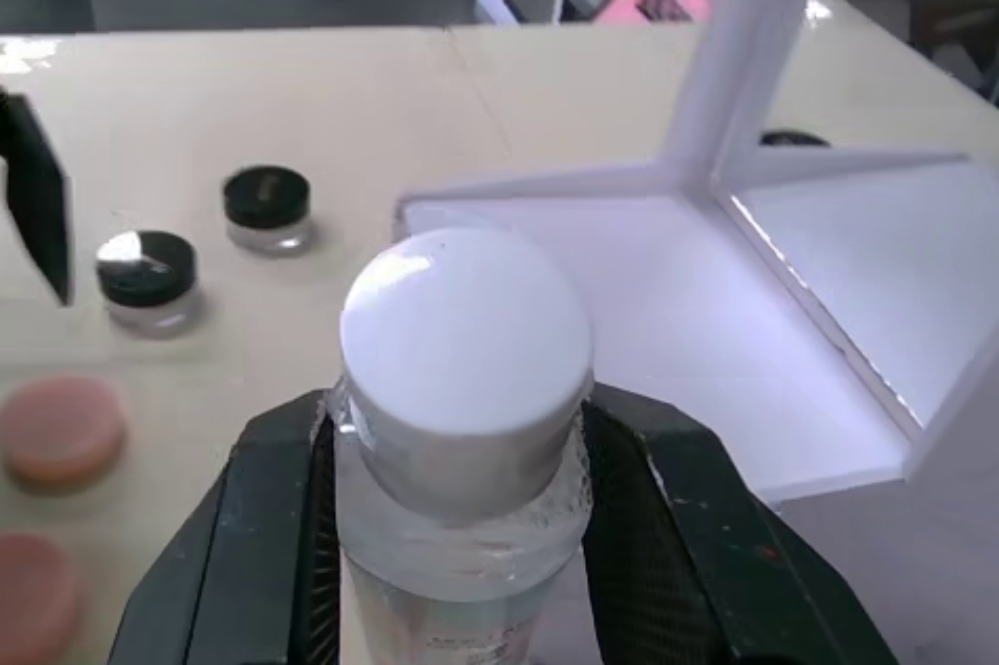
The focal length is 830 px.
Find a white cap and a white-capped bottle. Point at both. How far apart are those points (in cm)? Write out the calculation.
White cap: pixel (464, 328), depth ~ 7.4 cm
White-capped bottle: pixel (464, 491), depth ~ 7.5 cm
Offset across the image ~ 1.5 cm
Depth offset = 7.5 - 7.4 = 0.1 cm
Straight-line distance = sqrt(offset across the image**2 + depth offset**2) = sqrt(1.5**2 + 0.1**2) = 1.5 cm
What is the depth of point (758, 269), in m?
0.293
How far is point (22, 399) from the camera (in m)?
0.373
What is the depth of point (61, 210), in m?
0.255
